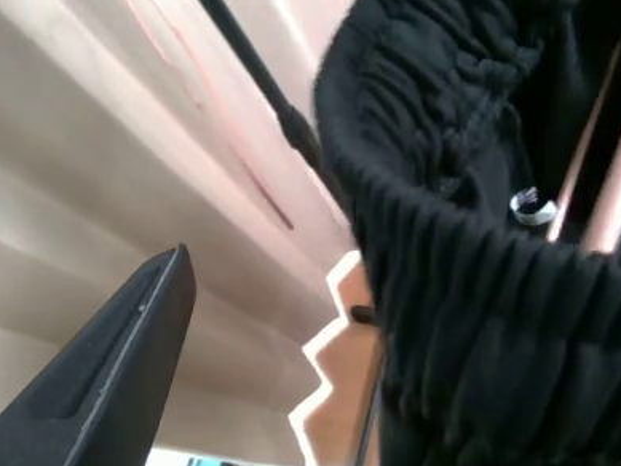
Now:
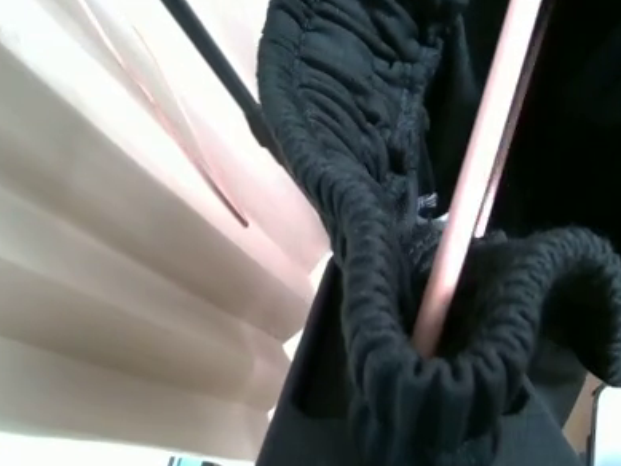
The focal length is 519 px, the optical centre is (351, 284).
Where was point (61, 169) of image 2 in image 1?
[94, 171]
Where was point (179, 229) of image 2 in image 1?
[207, 230]
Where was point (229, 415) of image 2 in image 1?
[251, 417]
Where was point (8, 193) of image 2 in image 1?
[43, 195]
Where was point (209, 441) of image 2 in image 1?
[233, 443]
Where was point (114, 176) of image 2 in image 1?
[145, 177]
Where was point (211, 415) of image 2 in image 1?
[235, 417]
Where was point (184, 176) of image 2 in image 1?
[213, 177]
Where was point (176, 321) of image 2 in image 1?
[203, 323]
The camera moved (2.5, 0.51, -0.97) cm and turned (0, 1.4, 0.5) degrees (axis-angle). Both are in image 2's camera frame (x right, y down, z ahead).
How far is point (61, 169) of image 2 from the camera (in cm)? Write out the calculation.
In image 1: (94, 171)
Lens distortion: small
With the camera's turn undone = (94, 171) rotated by (0, -1.4, -0.5) degrees = (77, 172)
Disparity in x = 77 - 61 = 16 px
Pixels from centre = 77 - 351 = -274 px
Depth = (focal length × move right - pixels from centre × move ahead) / disparity = (519 × 2.5 - (-274) × (-0.97)) / 16 = (1297.5 - 265.78) / 16 = 1031.72 / 16 = 64.5 cm
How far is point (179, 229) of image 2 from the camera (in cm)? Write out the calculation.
In image 1: (207, 230)
Lens distortion: small
With the camera's turn undone = (207, 230) rotated by (0, -1.4, -0.5) degrees = (193, 231)
Disparity in x = 193 - 179 = 14 px
Pixels from centre = 193 - 351 = -158 px
Depth = (focal length × move right - pixels from centre × move ahead) / disparity = (519 × 2.5 - (-158) × (-0.97)) / 14 = (1297.5 - 153.26) / 14 = 1144.24 / 14 = 81.7 cm
